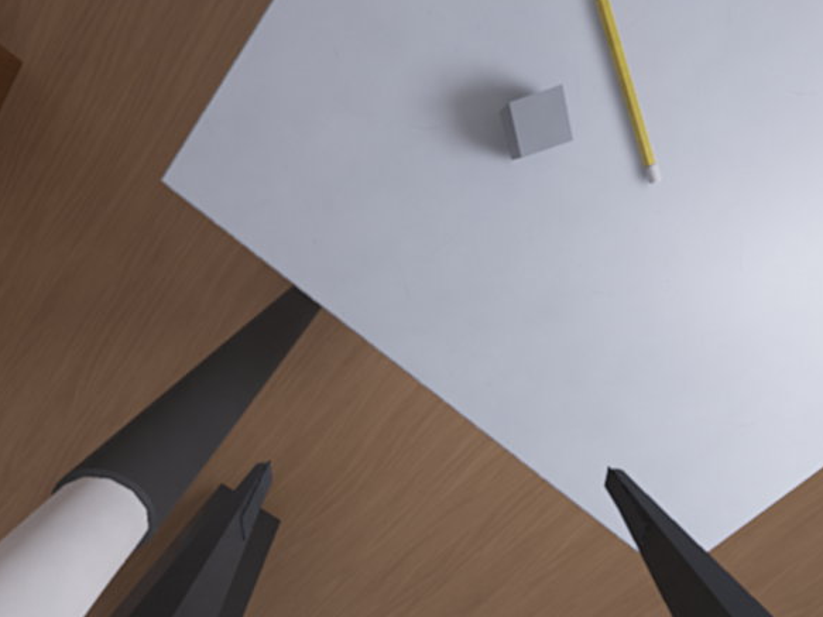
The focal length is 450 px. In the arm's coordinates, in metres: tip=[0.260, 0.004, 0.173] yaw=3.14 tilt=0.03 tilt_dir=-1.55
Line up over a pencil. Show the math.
Pencil: at (626, 84)
Where the gripper would land: (423, 292)
Offset right in the image ≈ 0.127 m
Offset up in the image ≈ 0.138 m
Image right, in the arm's axes = (cos(yaw), sin(yaw)) = (cos(3.14), sin(3.14)) = (-1.000, 0.002)
Image up, in the arm's axes = (-sin(yaw), cos(yaw)) = (-0.002, -1.000)
Move = offset right · image right + offset up · image up = 0.127 · (-1.000, 0.002) + 0.138 · (-0.002, -1.000) = (-0.127, -0.138) m
Goal = tip + move = (0.260, 0.004) + (-0.127, -0.138) = (0.133, -0.134) m
Distance to move = √((-0.127)² + (-0.138)²) = 0.188 m
Lined up before the move (within 0.02 m)? 0.188 ≥ 0.02, so no
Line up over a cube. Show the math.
Cube: at (537, 123)
Where the gripper would land: (423, 292)
Offset right in the image ≈ 0.066 m
Offset up in the image ≈ 0.112 m
Image right, in the arm's axes = (cos(yaw), sin(yaw)) = (cos(3.14), sin(3.14)) = (-1.000, 0.002)
Image up, in the arm's axes = (-sin(yaw), cos(yaw)) = (-0.002, -1.000)
Move = offset right · image right + offset up · image up = 0.066 · (-1.000, 0.002) + 0.112 · (-0.002, -1.000) = (-0.066, -0.112) m
Goal = tip + move = (0.260, 0.004) + (-0.066, -0.112) = (0.194, -0.108) m
Distance to move = √((-0.066)² + (-0.112)²) = 0.130 m
Lined up before the move (within 0.02 m)? 0.130 ≥ 0.02, so no
